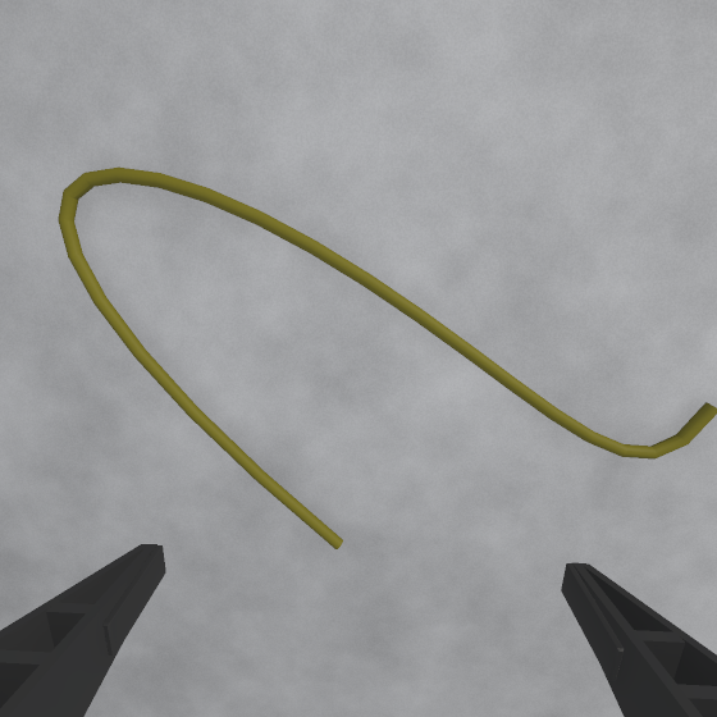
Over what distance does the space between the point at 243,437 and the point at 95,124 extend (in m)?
0.144

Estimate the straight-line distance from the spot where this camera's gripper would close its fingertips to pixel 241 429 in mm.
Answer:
122

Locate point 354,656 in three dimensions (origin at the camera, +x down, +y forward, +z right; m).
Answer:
(0.163, 0.229, -0.002)

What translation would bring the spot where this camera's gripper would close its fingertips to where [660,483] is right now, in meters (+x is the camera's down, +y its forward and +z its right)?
(0.013, 0.104, 0.139)

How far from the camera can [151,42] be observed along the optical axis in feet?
0.523

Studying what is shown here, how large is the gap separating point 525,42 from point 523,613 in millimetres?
256

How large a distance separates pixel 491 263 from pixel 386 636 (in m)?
0.200

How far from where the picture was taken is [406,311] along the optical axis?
6.87 inches

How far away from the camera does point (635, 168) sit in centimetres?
16.1

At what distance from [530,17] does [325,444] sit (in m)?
0.187

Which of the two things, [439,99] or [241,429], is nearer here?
[439,99]

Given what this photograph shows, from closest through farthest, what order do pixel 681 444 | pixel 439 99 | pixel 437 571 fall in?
pixel 439 99 < pixel 681 444 < pixel 437 571

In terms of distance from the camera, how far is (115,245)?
179mm

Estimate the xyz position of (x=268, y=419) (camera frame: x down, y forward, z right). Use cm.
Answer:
(2.9, 19.6, -4.2)

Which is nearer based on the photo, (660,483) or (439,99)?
(439,99)

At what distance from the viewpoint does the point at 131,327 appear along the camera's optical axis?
0.188 m

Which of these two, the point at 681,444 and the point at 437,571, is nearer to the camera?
the point at 681,444

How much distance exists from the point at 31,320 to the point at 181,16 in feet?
0.466

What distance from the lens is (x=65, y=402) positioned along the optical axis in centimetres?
19.9

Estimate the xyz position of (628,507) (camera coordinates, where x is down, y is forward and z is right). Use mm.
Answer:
(71, 198, 127)

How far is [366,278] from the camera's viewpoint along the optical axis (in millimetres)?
172

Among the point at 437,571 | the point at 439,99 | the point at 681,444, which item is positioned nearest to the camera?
the point at 439,99

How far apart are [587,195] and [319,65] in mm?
115

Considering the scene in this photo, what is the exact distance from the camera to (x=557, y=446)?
192 millimetres

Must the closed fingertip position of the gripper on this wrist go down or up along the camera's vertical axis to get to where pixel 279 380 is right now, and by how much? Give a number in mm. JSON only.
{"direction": "up", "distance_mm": 35}

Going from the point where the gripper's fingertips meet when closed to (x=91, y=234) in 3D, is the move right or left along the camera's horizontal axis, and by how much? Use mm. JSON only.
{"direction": "left", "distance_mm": 115}

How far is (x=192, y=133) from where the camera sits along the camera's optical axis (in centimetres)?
16.7
